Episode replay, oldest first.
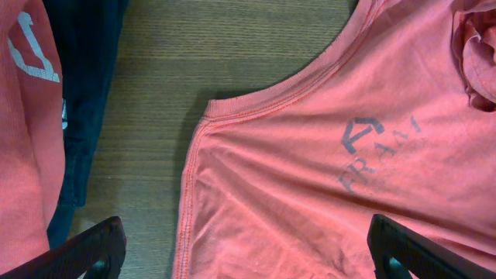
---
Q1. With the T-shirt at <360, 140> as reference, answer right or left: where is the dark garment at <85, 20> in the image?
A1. left

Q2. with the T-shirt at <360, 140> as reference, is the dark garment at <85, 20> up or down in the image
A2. up

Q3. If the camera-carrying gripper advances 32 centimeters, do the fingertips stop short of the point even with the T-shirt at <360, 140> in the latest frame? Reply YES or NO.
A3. NO

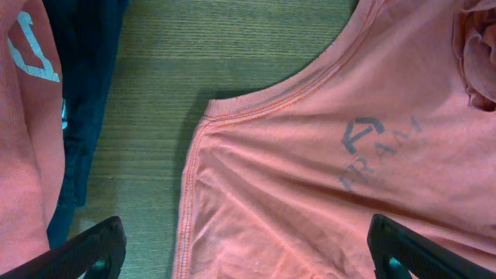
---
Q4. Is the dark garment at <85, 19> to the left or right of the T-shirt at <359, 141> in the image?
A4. left

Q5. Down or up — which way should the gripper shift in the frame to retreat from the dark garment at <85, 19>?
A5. down

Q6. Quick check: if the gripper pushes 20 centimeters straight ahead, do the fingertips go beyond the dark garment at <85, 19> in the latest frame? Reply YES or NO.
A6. YES

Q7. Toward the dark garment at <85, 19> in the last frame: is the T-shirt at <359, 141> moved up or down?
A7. up

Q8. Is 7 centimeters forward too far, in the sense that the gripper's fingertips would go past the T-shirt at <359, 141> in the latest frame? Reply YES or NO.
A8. NO

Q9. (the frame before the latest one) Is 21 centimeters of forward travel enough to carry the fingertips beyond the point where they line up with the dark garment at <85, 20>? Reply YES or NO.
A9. YES

